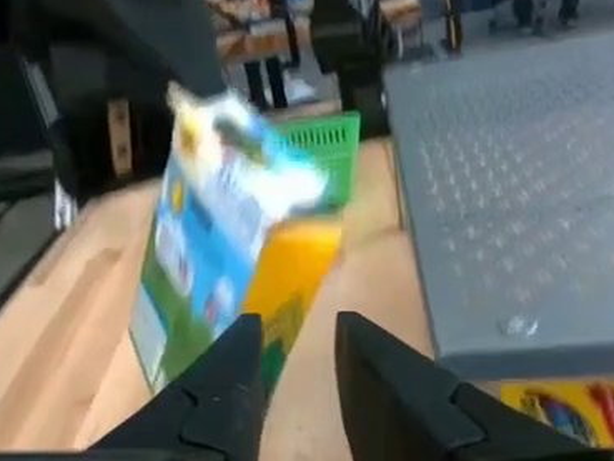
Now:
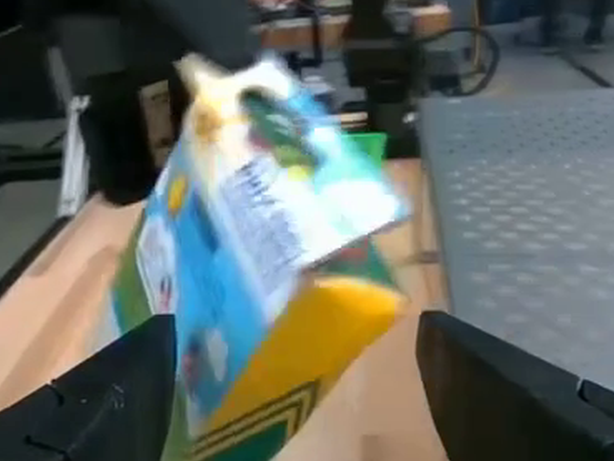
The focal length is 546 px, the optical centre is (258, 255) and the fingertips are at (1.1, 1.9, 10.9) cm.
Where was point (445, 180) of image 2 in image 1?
[411, 156]
